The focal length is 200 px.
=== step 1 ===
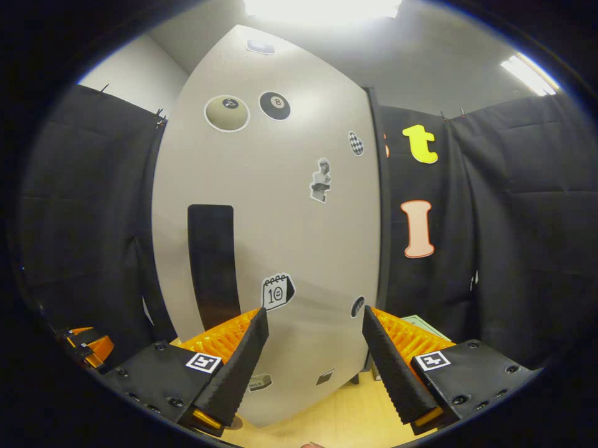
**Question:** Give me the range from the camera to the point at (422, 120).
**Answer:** 0.765 m.

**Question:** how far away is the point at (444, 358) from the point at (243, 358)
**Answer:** 0.102 m.

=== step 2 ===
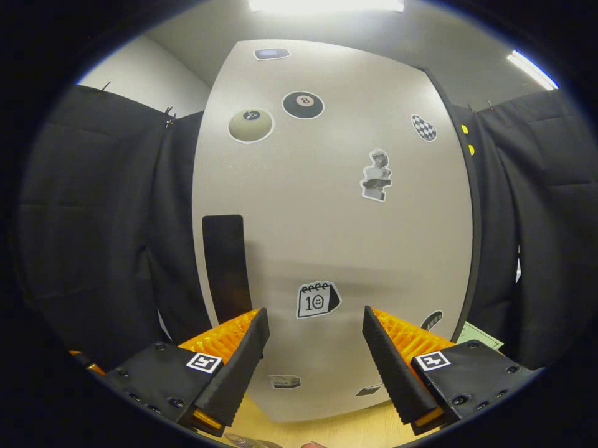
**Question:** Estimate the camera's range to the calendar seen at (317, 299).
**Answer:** 0.166 m.

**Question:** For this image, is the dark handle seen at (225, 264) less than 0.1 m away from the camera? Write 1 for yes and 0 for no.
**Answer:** 0

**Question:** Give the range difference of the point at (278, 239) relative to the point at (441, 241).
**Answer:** -0.029 m.

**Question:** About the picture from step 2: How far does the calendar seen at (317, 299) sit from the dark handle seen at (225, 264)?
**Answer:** 0.087 m.

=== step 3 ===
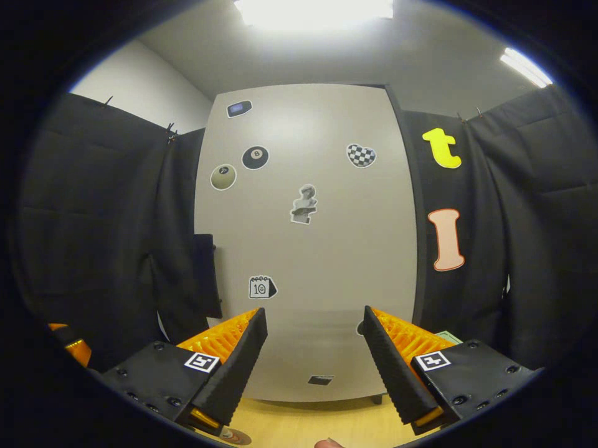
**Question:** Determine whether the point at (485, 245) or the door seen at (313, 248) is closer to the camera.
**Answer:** The door seen at (313, 248).

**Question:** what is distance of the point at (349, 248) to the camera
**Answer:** 0.269 m.

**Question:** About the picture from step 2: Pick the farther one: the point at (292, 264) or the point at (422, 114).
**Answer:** The point at (422, 114).

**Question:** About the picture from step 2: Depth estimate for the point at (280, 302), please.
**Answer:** 0.161 m.

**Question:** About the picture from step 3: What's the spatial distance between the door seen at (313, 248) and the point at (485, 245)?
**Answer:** 0.831 m.

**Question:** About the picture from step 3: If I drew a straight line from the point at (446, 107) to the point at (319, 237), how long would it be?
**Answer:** 1.211 m.

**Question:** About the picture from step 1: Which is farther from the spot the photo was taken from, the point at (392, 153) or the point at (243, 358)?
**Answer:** The point at (392, 153).

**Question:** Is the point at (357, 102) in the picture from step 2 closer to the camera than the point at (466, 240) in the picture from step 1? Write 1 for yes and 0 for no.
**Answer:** 1

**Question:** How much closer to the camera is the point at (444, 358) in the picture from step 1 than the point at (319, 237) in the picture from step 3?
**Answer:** 0.225 m.

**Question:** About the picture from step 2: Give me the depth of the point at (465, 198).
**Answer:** 0.202 m.

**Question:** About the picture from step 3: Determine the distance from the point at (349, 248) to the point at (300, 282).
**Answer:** 0.091 m.

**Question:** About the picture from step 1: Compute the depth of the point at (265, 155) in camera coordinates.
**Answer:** 0.190 m.

